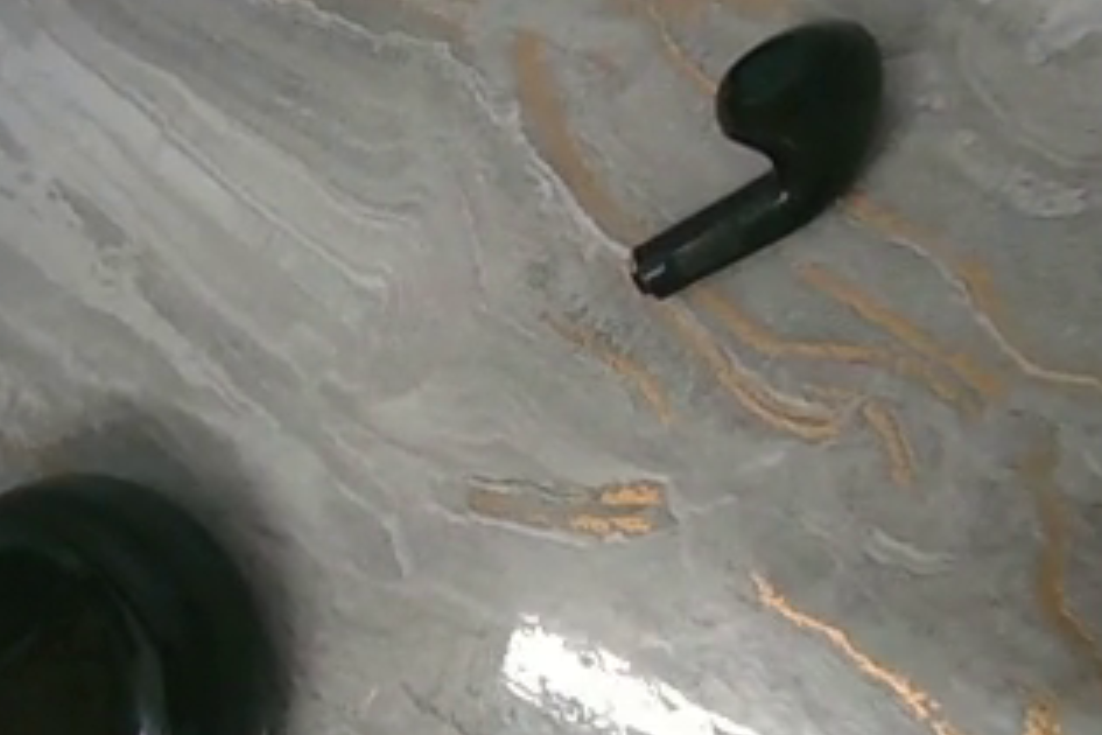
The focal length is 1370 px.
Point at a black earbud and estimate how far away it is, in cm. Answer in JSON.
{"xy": [799, 96], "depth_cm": 11.9}
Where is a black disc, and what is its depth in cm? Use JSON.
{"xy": [92, 656], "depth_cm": 15.5}
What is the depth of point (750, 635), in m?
0.140
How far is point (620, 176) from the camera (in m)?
0.141
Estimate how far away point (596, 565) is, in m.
0.147
